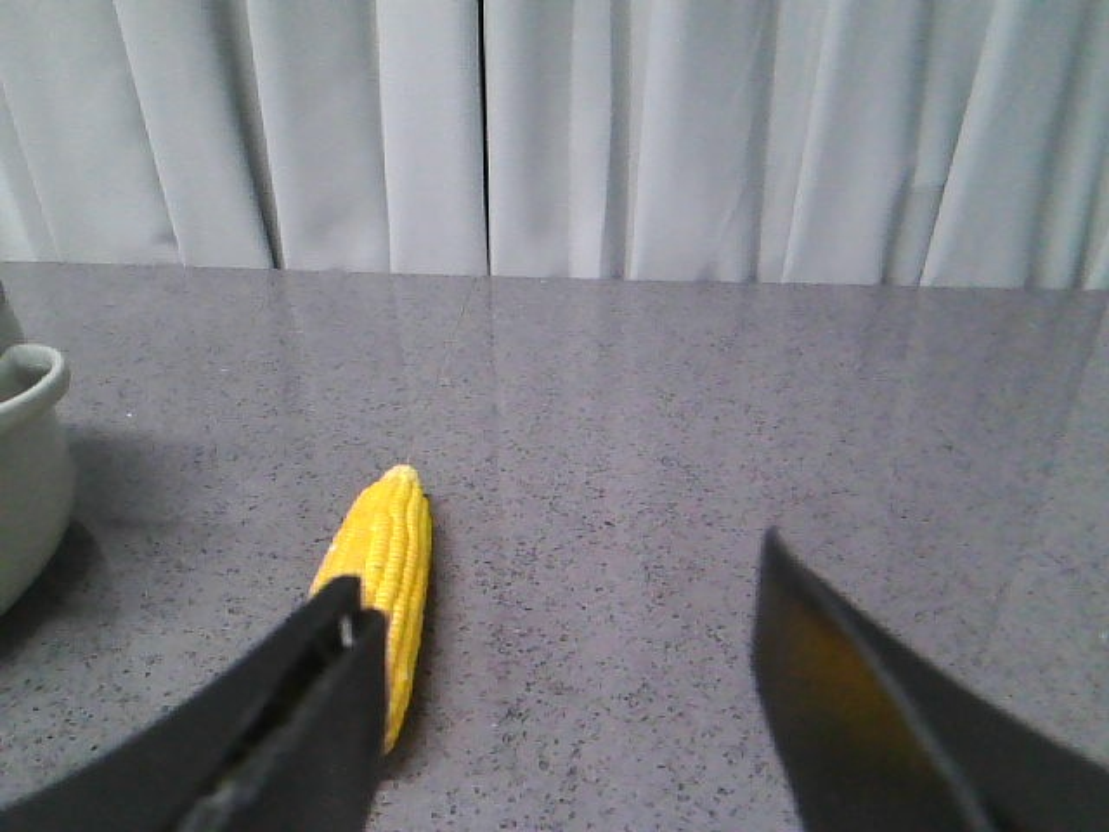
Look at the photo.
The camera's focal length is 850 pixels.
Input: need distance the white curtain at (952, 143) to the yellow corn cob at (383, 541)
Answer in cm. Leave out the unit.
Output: 59
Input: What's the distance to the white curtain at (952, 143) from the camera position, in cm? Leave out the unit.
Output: 71
